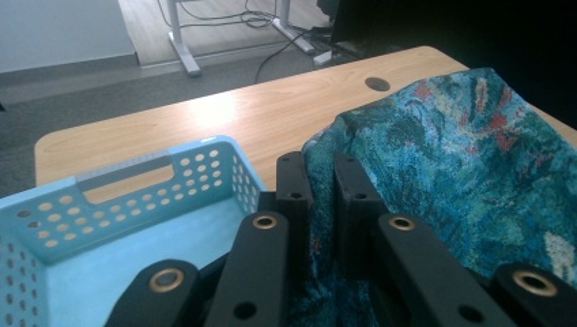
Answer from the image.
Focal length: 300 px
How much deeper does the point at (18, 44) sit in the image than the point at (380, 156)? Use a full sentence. In this image, the point at (18, 44) is behind the point at (380, 156) by roughly 47 in.
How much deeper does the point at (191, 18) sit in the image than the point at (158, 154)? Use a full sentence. In this image, the point at (191, 18) is behind the point at (158, 154) by roughly 71 in.
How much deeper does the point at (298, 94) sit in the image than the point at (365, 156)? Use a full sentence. In this image, the point at (298, 94) is behind the point at (365, 156) by roughly 16 in.
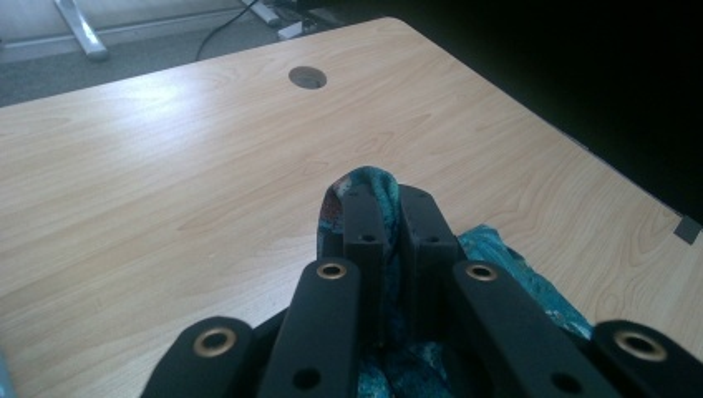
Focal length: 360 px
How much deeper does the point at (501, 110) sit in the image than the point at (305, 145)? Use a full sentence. In this image, the point at (501, 110) is behind the point at (305, 145) by roughly 5 in.
